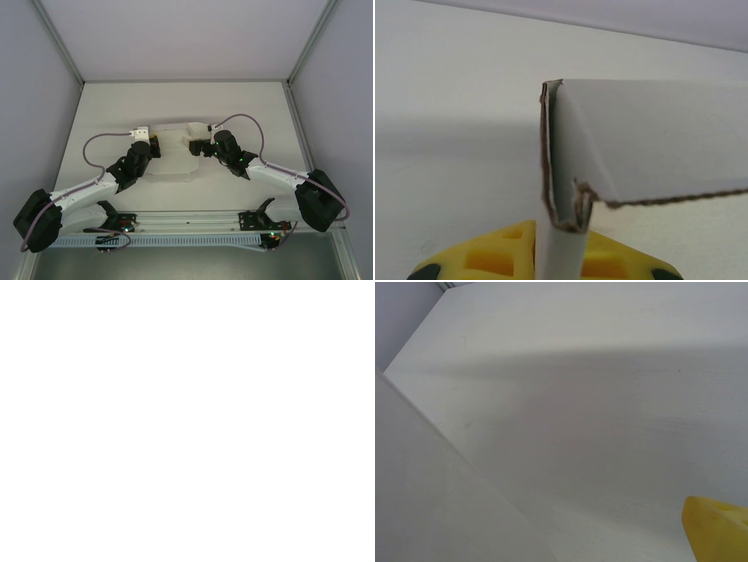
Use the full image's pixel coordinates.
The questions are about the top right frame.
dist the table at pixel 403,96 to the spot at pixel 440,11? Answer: Somewhere around 198 millimetres.
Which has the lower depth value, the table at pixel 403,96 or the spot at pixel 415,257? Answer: Should be the spot at pixel 415,257.
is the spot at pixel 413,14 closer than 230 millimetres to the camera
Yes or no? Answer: No
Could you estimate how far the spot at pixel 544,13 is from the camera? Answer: About 521 millimetres.
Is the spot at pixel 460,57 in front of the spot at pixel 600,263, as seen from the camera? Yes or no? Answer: No
